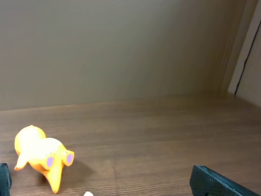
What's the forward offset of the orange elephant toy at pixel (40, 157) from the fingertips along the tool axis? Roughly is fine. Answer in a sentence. Along the tool axis, the orange elephant toy at pixel (40, 157) sits beyond the tool tip by 171 mm.
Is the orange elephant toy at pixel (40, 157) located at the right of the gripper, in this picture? No.
